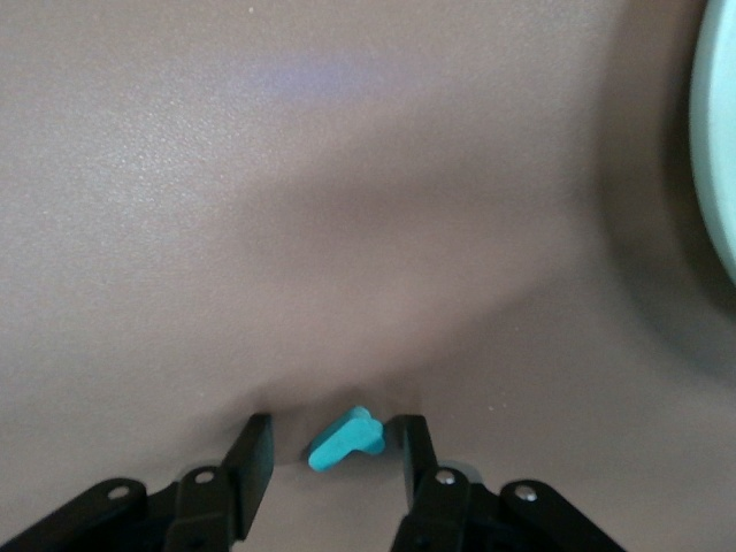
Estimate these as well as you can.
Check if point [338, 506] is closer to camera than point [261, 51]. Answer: no
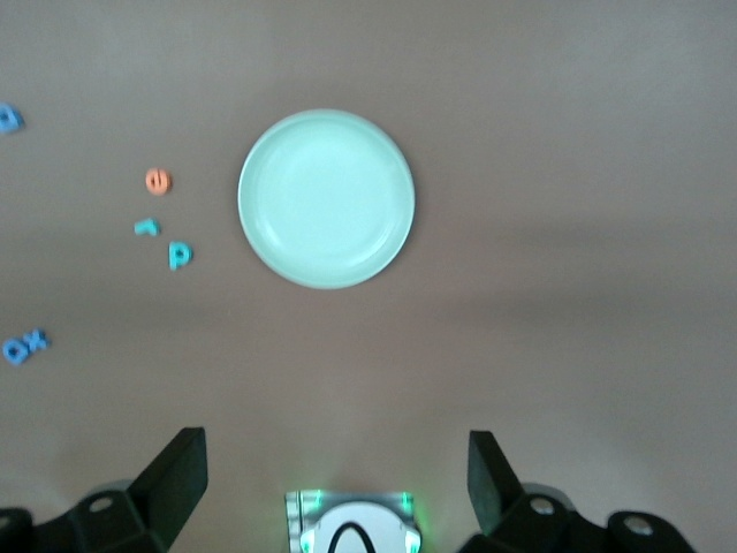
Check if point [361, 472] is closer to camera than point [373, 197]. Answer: no
